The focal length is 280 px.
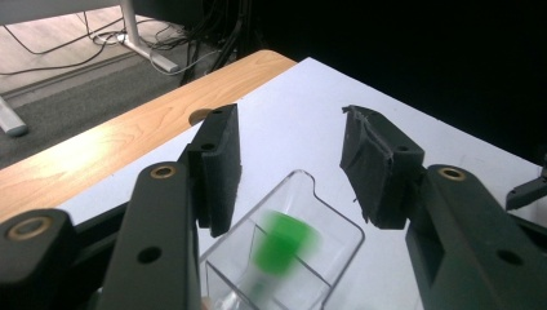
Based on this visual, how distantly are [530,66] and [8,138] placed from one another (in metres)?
1.709

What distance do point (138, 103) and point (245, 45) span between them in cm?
61.2

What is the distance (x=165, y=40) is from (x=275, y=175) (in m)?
1.773

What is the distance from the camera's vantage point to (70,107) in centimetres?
123.9

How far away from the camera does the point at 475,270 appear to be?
0.052m

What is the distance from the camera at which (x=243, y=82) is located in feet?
1.583

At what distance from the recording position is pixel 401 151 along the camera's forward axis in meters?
0.083

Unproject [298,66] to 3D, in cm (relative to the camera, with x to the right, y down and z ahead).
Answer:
(4.6, -16.2, 51.2)

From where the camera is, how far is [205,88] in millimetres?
451

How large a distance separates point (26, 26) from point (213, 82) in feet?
6.215

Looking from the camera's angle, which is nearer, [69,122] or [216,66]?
[69,122]

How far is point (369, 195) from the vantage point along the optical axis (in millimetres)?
98

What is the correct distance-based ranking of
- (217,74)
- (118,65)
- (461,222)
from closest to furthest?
(461,222)
(217,74)
(118,65)

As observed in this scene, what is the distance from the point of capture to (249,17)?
4.533ft

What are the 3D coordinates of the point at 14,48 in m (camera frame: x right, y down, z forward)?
(-1.358, -0.560, 1.462)

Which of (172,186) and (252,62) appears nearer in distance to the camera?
(172,186)

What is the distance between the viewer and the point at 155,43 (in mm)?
1724
